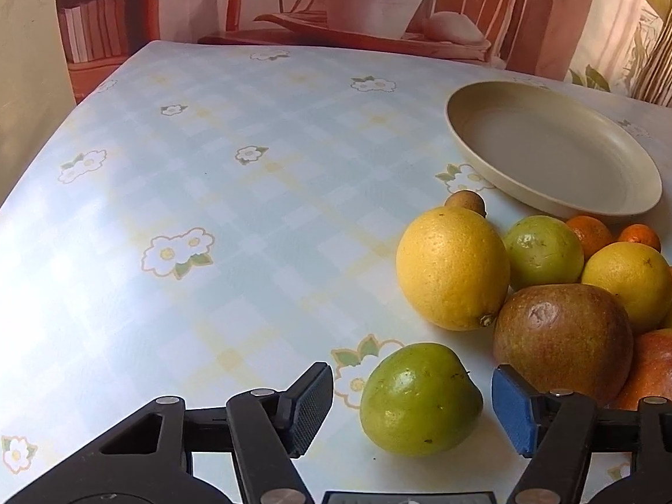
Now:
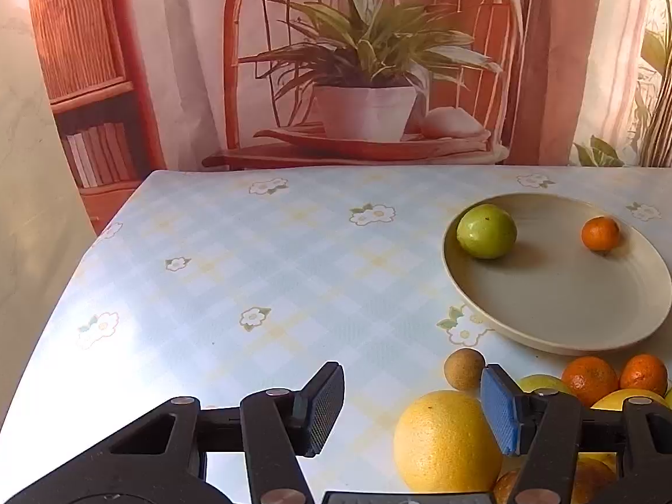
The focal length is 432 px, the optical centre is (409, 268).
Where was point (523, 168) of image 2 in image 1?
[520, 74]
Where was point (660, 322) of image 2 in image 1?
[650, 206]
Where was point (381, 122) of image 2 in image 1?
[385, 18]
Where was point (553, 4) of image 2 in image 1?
out of view
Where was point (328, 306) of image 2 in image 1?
[327, 150]
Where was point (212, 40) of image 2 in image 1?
out of view
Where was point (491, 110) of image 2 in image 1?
[495, 22]
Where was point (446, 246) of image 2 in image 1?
[448, 108]
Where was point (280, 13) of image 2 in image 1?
out of view
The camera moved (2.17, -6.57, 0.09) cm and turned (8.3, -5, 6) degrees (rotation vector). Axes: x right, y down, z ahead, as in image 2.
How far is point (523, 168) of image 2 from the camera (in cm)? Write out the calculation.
Match in image 1: (520, 74)
Lens distortion: too large to triangulate
Depth: about 52.1 cm
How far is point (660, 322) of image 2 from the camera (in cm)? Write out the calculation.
Match in image 1: (650, 206)
Lens distortion: too large to triangulate
Depth: about 27.8 cm
